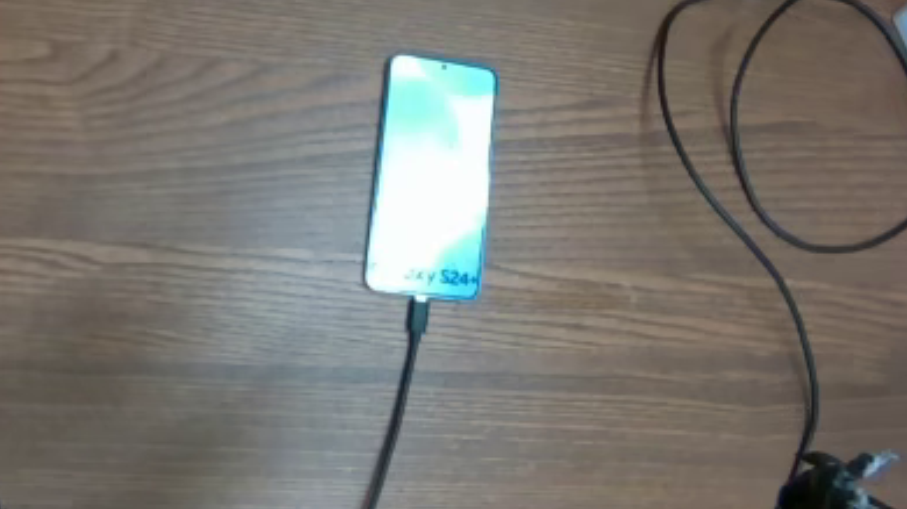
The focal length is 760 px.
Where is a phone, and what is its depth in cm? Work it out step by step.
Position in the image: (429, 210)
Edge pixels: (421, 295), (446, 62)
Size in the image = sqrt((446 - 421)^2 + (295 - 62)^2) = 234 px
Actual size: about 15.5 cm
Depth = focal length * actual size / size in the image = 760 * 15.5 / 234 = 50.3 cm
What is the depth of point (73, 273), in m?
0.452
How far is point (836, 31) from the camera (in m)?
0.574
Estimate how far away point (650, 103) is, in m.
0.537
